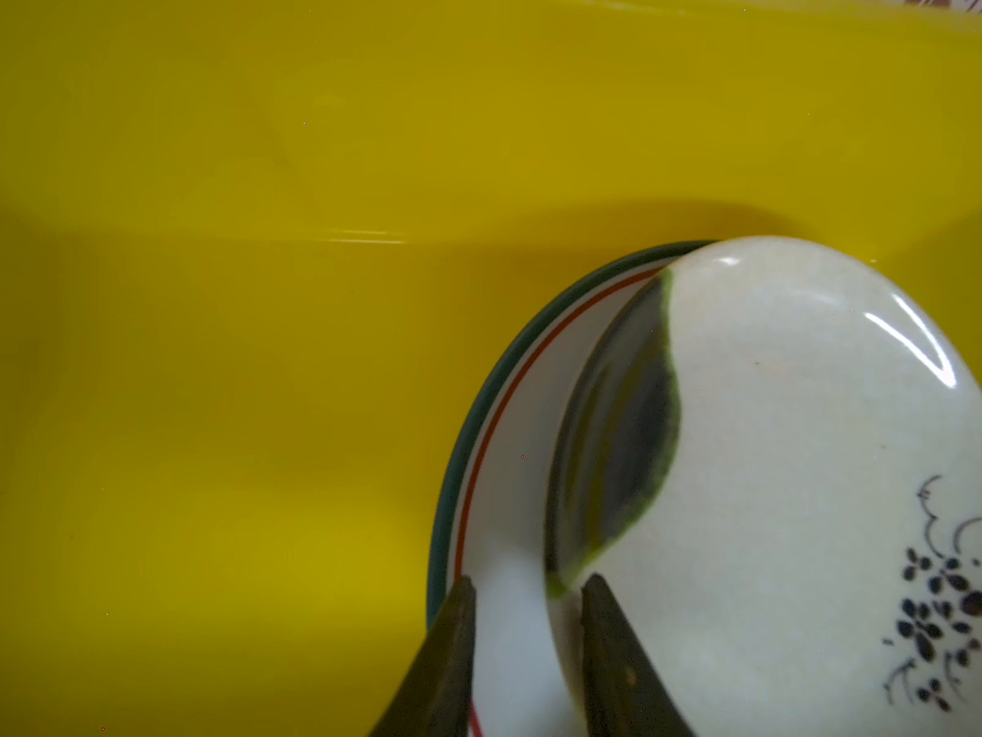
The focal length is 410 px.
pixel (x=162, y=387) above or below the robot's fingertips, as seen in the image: above
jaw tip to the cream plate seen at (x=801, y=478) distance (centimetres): 9.2
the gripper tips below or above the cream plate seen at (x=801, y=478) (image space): below
